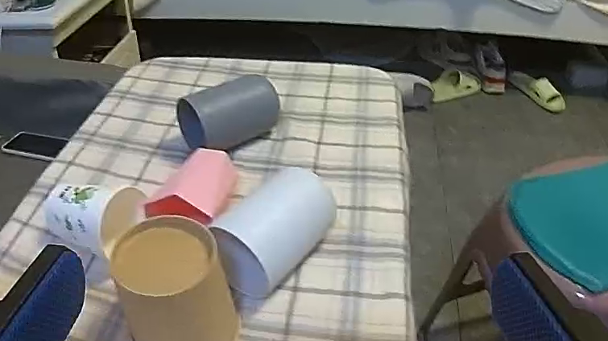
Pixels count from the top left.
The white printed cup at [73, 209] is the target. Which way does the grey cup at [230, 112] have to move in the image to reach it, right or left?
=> left
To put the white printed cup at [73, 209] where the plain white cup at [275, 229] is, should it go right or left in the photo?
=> right
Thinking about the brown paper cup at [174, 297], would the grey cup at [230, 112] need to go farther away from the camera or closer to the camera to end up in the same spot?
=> closer
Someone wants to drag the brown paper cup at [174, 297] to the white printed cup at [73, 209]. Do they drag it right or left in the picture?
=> left
